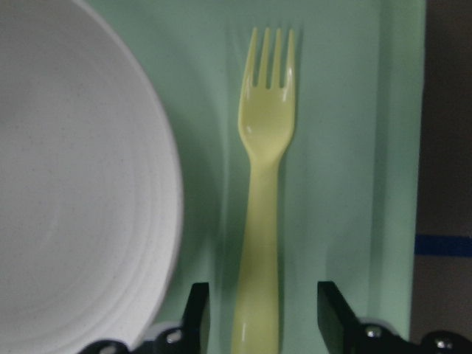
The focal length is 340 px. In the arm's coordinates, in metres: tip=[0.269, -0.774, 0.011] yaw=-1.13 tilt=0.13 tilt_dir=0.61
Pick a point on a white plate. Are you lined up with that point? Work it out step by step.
White plate: at (91, 184)
Going straight down, the gripper lands at: (262, 300)
Gap right in the image ~ -0.080 m
Gap up in the image ~ 0.056 m
Image right, in the arm's axes = (cos(yaw), sin(yaw)) = (cos(-1.13), sin(-1.13)) = (0.427, -0.904)
Image up, in the arm's axes = (-sin(yaw), cos(yaw)) = (0.904, 0.427)
Move = gap right * image right + gap up * image up = -0.080 * (0.427, -0.904) + 0.056 * (0.904, 0.427) = (0.016, 0.096) m
Goal = tip + move = (0.269, -0.774) + (0.016, 0.096) = (0.285, -0.678) m
Length of the move = sqrt(0.016**2 + 0.096**2) = 0.097 m
Lined up (within 0.02 m)? 0.097 >= 0.02, so no
